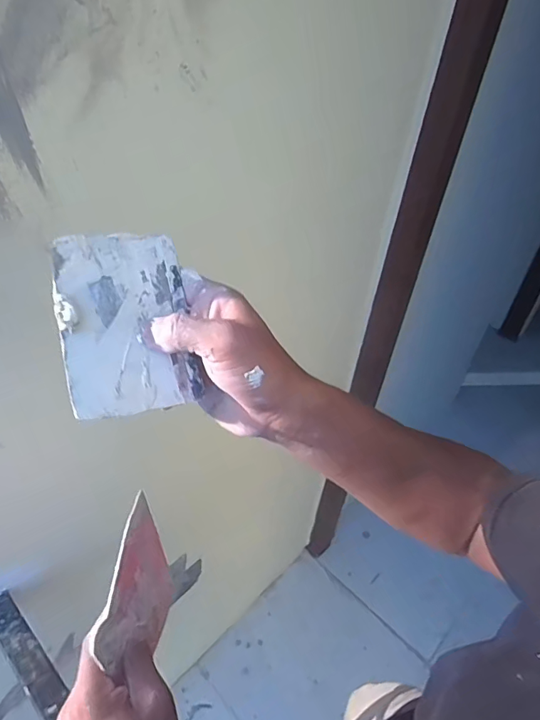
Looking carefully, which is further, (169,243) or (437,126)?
(437,126)

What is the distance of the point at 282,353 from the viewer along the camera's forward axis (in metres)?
0.32

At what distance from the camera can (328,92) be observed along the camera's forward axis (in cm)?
82.6

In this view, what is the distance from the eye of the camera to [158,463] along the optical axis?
1.44 m

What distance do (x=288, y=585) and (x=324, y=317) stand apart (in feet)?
3.23

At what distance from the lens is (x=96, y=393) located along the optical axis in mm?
275

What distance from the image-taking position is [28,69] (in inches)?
13.61

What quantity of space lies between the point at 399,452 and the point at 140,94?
39.0 cm

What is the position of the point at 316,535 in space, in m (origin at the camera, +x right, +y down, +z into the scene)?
(0.163, 0.621, 1.628)

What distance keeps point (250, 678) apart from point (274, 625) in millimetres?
162

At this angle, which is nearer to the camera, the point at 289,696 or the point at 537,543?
the point at 537,543

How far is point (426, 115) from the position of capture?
0.79 metres

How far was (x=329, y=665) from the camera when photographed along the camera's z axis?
139.4 centimetres

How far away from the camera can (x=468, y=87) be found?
2.528 ft

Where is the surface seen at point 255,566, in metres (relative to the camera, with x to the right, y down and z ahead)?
(-0.049, 0.684, 1.522)

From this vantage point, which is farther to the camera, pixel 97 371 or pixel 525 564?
pixel 525 564

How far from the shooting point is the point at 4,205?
37.7cm

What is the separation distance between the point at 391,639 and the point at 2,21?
5.565 feet

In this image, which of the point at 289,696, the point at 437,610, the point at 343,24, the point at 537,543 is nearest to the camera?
the point at 537,543

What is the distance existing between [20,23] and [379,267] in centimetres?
77.8

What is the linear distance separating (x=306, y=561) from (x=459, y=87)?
4.754 feet

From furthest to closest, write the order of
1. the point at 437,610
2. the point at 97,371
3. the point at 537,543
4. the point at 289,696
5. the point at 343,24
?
the point at 437,610 → the point at 289,696 → the point at 343,24 → the point at 537,543 → the point at 97,371

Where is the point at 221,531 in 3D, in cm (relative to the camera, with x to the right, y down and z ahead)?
(-15.8, 55.8, 150.0)
